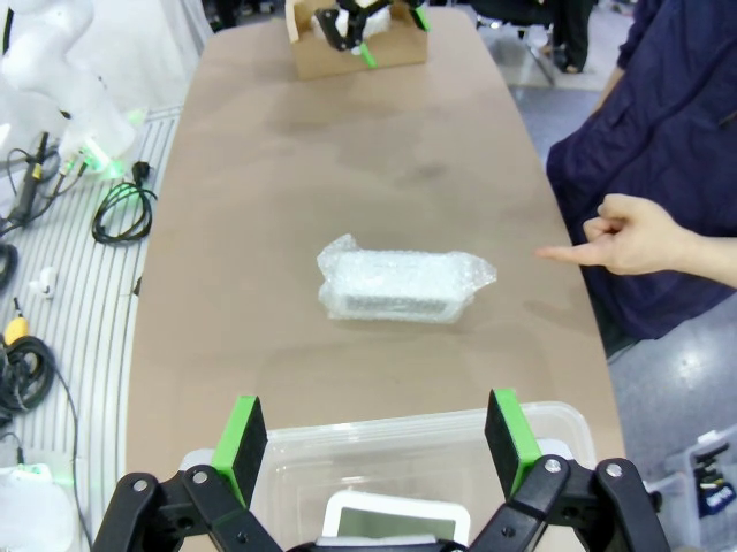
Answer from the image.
What is the direct line distance between pixel 451,529 and pixel 235,199 in inches? A rough figure will do. Return JSON.
=> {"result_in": 20}
Work out how far pixel 603,315 is from pixel 273,61. Answer in inches. A rough figure will do. Return JSON.
=> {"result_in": 30}
please estimate depth for pixel 451,529
Answer in inches. A rough figure will do. Return JSON.
=> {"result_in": 14}
Depth of pixel 603,315 from the viewer in inches? A rough figure will do. Return JSON.
=> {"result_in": 25}
Tell me how far into the scene pixel 235,199 sits, measured from the camera. Answer in inches. A rough figure will do. Return JSON.
=> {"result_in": 23}
Distance of pixel 273,61 from the lens in inches? A rough figure will do. Return JSON.
=> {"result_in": 29}
How far away does pixel 261,30 sit from the point where this was shot in inches? A rough figure will do. Return JSON.
=> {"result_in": 32}
I need the actual distance from pixel 585,37 to pixel 261,30, not the on-screen one. Answer in inches. A rough figure will do. Return JSON.
=> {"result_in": 81}
